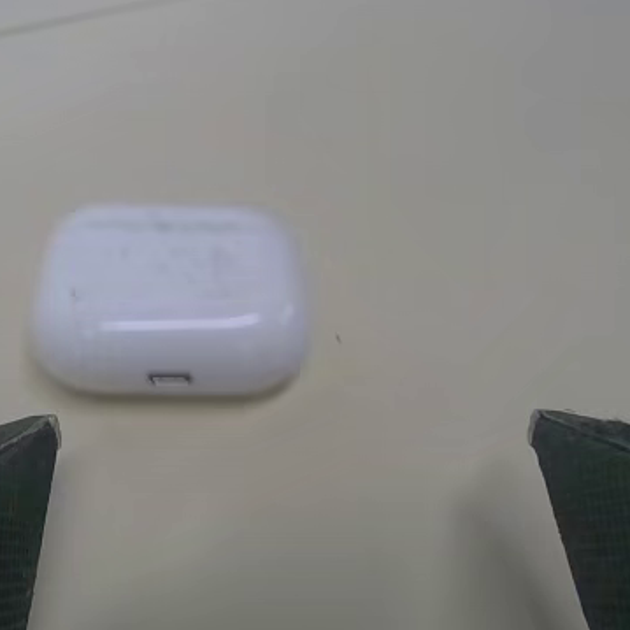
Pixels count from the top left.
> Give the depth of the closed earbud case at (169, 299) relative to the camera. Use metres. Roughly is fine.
Roughly 0.12 m from the viewpoint.
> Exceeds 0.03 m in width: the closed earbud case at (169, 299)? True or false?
True
